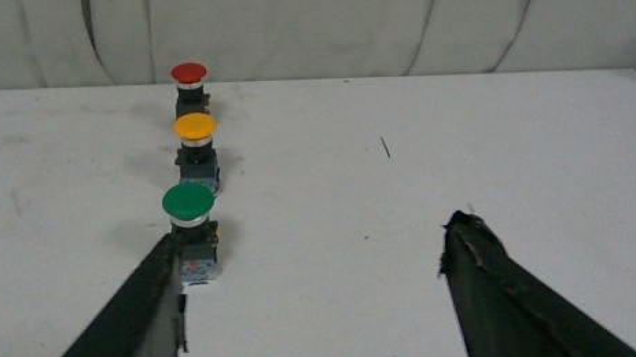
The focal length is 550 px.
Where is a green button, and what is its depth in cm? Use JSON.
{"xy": [187, 202], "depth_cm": 40.0}
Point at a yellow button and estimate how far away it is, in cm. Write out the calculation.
Position in the image: (195, 128)
Edges: (177, 133), (214, 121)
Size in pixels = √((214 − 177)² + (133 − 121)²) = 39 px
Real size ≈ 3.5 cm
Depth = focal length × real size ÷ size in pixels = 550 × 3.5 ÷ 39 = 49.4 cm
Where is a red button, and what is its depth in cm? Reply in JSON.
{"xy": [187, 73], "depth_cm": 58.3}
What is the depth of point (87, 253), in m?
0.46
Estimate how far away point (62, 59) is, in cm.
68.5
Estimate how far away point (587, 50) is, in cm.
71.3
